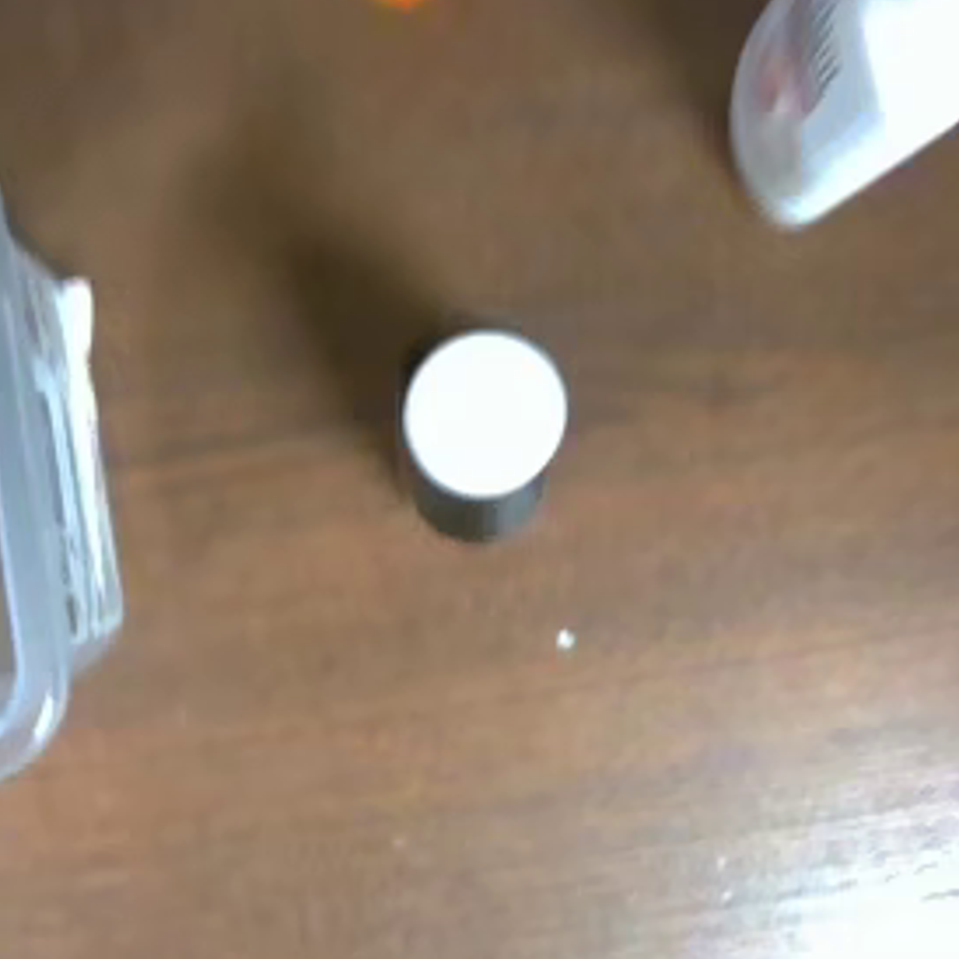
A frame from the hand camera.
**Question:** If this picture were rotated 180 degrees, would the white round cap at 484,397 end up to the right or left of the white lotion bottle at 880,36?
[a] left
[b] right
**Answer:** b

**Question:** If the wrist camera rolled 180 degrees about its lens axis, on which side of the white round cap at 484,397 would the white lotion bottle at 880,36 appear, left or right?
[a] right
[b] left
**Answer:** b

